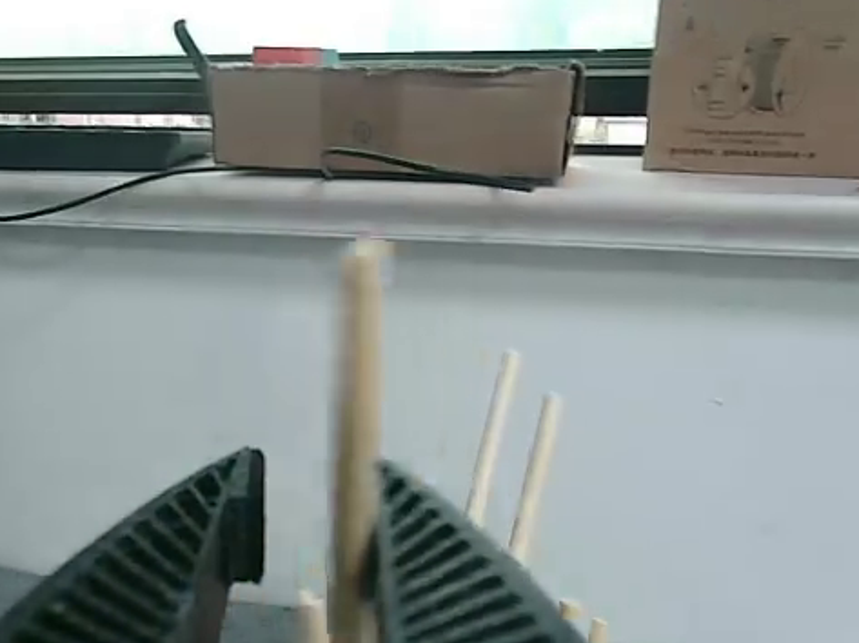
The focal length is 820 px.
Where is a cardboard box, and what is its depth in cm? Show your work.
Pixel: (389, 120)
Edges: (213, 125), (572, 125)
Size in pixels = 572 − 213 = 359 px
True size ≈ 17.8 cm
Distance from the camera = focal length × true size ÷ size in pixels = 820 × 17.8 ÷ 359 = 40.7 cm
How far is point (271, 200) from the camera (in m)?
0.421
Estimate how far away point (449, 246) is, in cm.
43.8
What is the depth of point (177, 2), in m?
0.754
